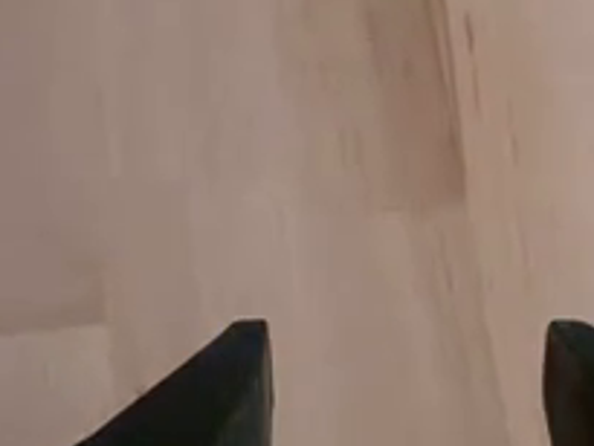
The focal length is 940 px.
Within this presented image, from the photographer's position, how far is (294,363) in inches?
8.66

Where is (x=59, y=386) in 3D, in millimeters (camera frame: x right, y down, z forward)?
(-51, 35, 204)

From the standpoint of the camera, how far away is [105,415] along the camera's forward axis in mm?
206

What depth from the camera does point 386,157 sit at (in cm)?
23.7

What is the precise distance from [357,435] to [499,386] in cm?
4.0

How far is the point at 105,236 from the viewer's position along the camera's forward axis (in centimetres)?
21.3

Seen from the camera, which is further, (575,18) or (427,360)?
(575,18)

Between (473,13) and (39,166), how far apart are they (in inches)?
4.83

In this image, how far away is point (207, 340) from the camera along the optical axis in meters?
0.215

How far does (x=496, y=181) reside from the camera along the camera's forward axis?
24.6 cm

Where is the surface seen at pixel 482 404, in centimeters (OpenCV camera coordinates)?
(4.6, 4.5, 23.3)

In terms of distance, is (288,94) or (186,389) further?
(288,94)

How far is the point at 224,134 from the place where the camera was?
0.226 meters

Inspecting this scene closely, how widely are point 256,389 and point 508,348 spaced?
6.34 inches

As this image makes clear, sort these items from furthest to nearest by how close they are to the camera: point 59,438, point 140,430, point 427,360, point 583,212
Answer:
point 583,212 > point 427,360 > point 59,438 > point 140,430

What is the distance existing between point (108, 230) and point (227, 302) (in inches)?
1.24

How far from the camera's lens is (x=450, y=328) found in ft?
0.767

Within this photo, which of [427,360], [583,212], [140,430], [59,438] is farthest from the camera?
[583,212]

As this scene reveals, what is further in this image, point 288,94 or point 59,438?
point 288,94

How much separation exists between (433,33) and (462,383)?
92 millimetres

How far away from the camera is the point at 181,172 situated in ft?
0.725

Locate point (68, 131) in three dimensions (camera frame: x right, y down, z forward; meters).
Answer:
(-0.052, -0.021, 0.215)

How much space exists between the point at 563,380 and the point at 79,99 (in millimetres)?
148
